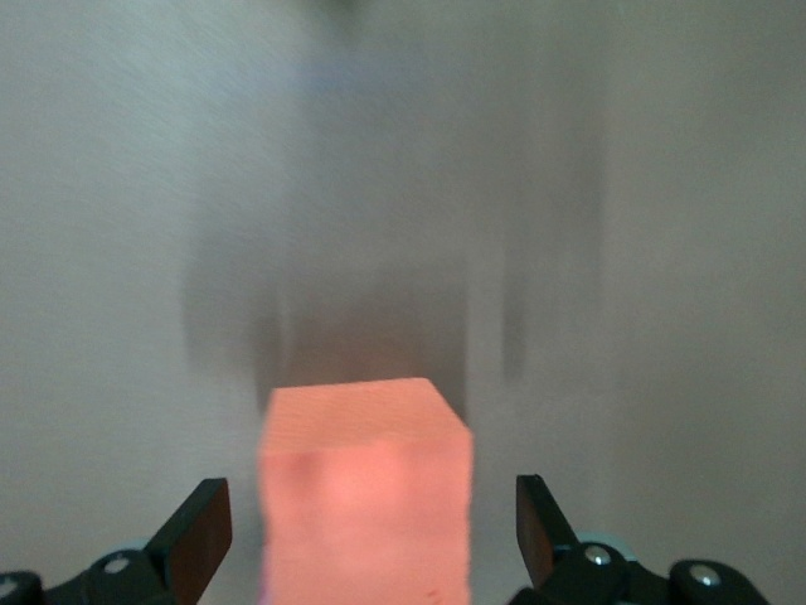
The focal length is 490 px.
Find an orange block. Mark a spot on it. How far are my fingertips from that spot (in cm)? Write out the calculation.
Where the fingertips would meet: pixel (373, 482), depth ≈ 16.4 cm
Orange block: pixel (365, 463), depth ≈ 13.0 cm
Ahead = object depth − fingertip depth = 13.0 − 16.4 = -3.4 cm
Right of the fingertips ≈ 0.0 cm
Down from the fingertips ≈ -1.7 cm
Distance = √(ahead² + right² + down²) = √((-3.4)² + 0.0² + (-1.7)²) = 3.8 cm
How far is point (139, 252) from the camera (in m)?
0.169
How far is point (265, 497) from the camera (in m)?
0.128
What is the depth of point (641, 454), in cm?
22.0
